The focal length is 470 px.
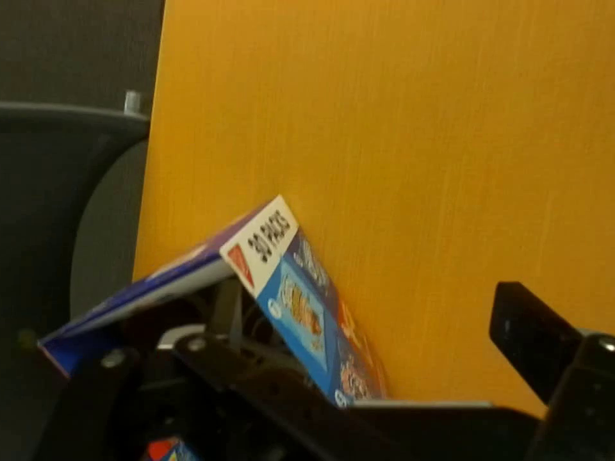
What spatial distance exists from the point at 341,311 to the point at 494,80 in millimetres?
280

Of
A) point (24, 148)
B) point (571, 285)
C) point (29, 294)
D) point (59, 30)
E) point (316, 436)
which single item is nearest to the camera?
point (316, 436)

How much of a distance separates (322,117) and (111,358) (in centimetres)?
44.1

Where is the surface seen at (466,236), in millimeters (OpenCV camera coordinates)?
(171, 7, 519)

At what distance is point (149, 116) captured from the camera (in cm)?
54.6

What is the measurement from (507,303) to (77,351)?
1.086 feet

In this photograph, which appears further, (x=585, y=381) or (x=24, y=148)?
(x=24, y=148)

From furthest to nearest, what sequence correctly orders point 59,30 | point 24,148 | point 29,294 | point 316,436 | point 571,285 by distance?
1. point 59,30
2. point 29,294
3. point 571,285
4. point 24,148
5. point 316,436

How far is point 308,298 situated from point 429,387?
243mm

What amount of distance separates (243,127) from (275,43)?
0.312 feet

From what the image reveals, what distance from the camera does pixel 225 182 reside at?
1.761 ft

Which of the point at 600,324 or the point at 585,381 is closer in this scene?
the point at 585,381

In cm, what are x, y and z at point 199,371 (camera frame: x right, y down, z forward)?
(-2.4, 3.1, 10.3)

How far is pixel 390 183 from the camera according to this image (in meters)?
0.518

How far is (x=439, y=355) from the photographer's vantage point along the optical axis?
0.546 metres

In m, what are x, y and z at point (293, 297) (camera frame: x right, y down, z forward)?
(-0.011, 0.053, 0.370)

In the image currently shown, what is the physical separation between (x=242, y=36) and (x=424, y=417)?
0.491m

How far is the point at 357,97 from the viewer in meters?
0.506

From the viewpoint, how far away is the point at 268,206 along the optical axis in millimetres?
471

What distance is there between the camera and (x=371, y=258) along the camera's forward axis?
0.535m

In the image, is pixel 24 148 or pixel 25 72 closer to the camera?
pixel 24 148

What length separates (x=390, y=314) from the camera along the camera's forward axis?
1.784 ft

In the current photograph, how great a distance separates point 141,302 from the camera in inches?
13.36
